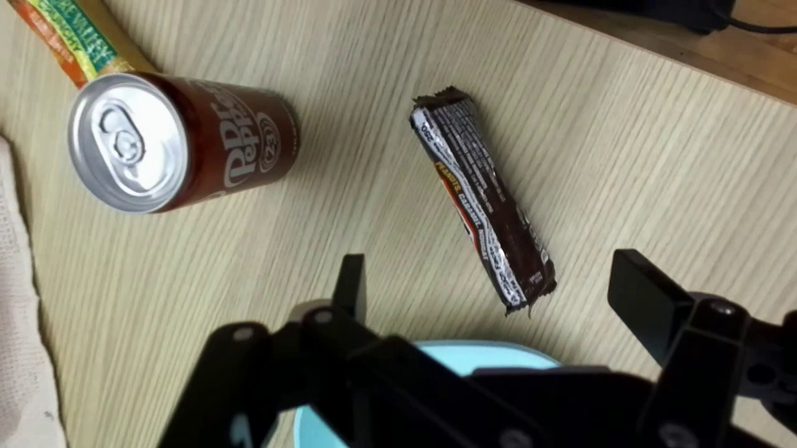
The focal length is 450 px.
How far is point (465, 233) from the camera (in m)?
0.264
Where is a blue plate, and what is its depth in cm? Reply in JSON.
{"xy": [463, 355], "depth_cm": 26.2}
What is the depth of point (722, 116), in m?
0.227
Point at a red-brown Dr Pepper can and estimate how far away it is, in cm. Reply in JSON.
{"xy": [181, 140], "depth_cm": 17.3}
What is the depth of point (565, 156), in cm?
24.5
